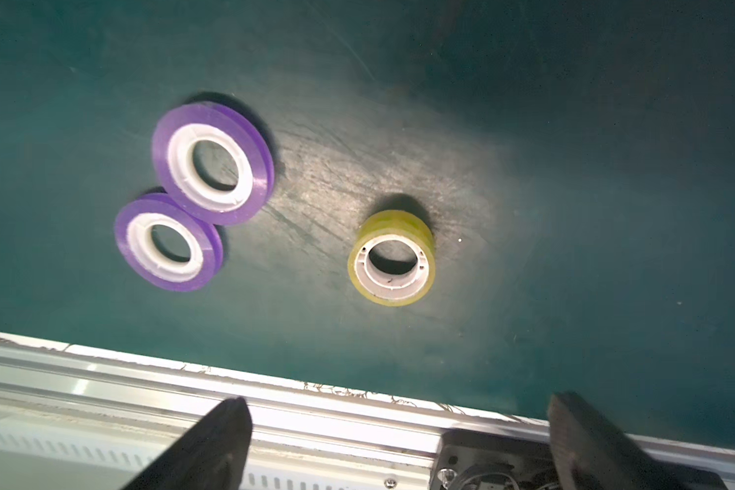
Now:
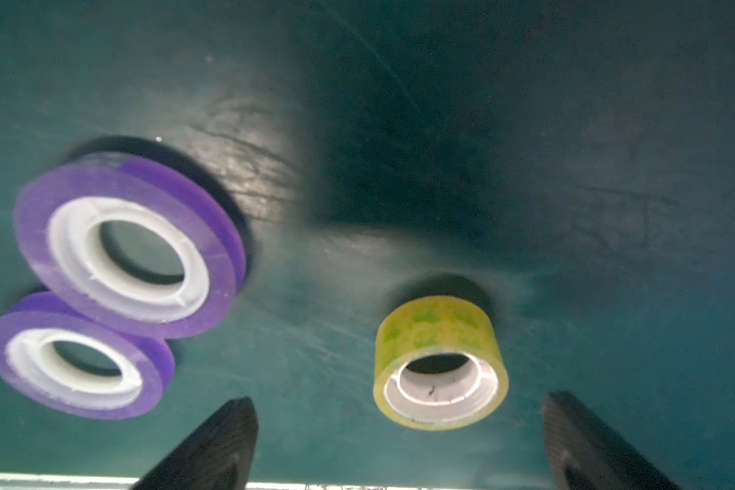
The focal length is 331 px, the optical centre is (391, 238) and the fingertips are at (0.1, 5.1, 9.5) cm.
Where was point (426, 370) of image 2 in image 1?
[387, 269]
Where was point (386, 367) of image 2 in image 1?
[356, 247]
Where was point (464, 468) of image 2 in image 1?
[424, 381]
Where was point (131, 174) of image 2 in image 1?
[218, 111]
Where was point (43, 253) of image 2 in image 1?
[163, 159]
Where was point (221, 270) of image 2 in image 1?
[260, 177]
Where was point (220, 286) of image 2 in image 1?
[258, 188]
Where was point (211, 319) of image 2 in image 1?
[251, 211]
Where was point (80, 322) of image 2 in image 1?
[174, 209]
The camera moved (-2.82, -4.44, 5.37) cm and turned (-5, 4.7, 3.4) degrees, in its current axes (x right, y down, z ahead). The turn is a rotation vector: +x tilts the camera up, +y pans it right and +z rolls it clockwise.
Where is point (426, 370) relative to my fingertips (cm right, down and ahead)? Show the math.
In image 1: (387, 269)
Lens distortion: small
Without the rotation = (387, 269) rotated by (5, -4.7, -3.4) degrees = (361, 241)
Parallax in y = 241 - 370 = -129 px
Pixels from centre = 241 - 238 = 3 px
Depth = (focal length × move down - pixels from centre × move ahead) / parallax = (331 × (-4.44) - 3 × 5.37) / (-129) = (-1469.64 - 16.11) / (-129) = -1485.75 / (-129) = 11.5 cm
Right of the camera ≈ 1.2 cm
Down from the camera ≈ 4.3 cm
Offset = (right, down, depth) - fingertips = (1.2, 4.3, 11.5) - (0.1, 5.1, 9.5) = (1.1, -0.8, 2.0) cm
If I closed now, would that point be between the fingertips? no
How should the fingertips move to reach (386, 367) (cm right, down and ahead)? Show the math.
In image 1: (356, 247)
Lens distortion: small
Without the rotation = (356, 247) rotated by (5, -4.7, -3.4) degrees = (328, 221)
Parallax in y = 221 - 367 = -146 px
Pixels from centre = 221 - 238 = -17 px
Depth = (focal length × move down - pixels from centre × move ahead) / parallax = (331 × (-4.44) - (-17) × 5.37) / (-146) = (-1469.64 - (-91.29)) / (-146) = -1378.35 / (-146) = 9.4 cm
Right of the camera ≈ -0.1 cm
Down from the camera ≈ 3.4 cm
Offset = (right, down, depth) - fingertips = (-0.1, 3.4, 9.4) - (0.1, 5.1, 9.5) = (-0.2, -1.7, -0.1) cm
If I closed now, would that point be between the fingertips? maybe
